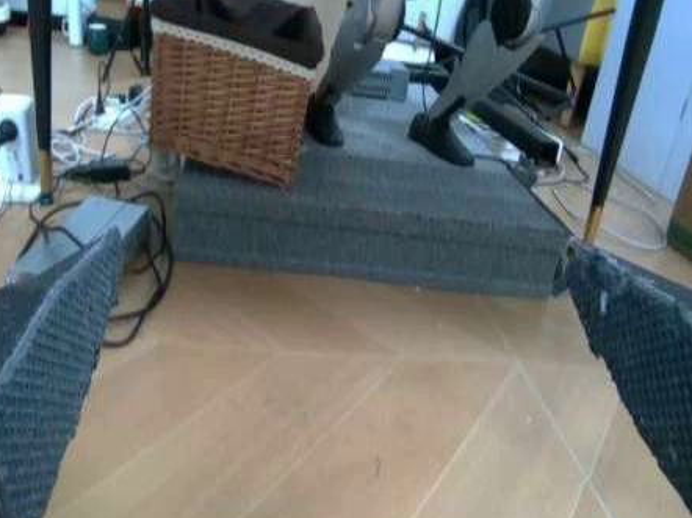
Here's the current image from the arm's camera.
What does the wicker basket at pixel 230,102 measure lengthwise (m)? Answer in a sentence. In real life, the wicker basket at pixel 230,102 is about 0.279 metres long.
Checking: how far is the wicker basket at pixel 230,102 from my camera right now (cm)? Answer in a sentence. Measured from the camera, the wicker basket at pixel 230,102 is 94.0 centimetres away.
